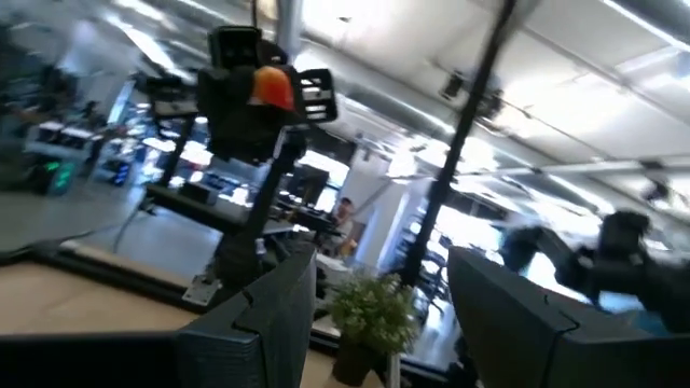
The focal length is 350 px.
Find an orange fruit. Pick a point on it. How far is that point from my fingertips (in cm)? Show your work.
Where the fingertips would meet: pixel (380, 258), depth ≈ 11.0 cm
Orange fruit: pixel (272, 86), depth ≈ 27.4 cm
Forward = object depth - fingertip depth = 27.4 - 11.0 = 16.4 cm
Right of the fingertips ≈ -6.9 cm
Down from the fingertips ≈ -10.6 cm
Total distance = sqrt(forward^2 + right^2 + down^2) = sqrt(16.4^2 + (-6.9)^2 + (-10.6)^2) = 20.7 cm
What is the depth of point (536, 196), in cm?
502.4
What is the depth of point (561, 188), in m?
4.84
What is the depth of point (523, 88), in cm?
367.4
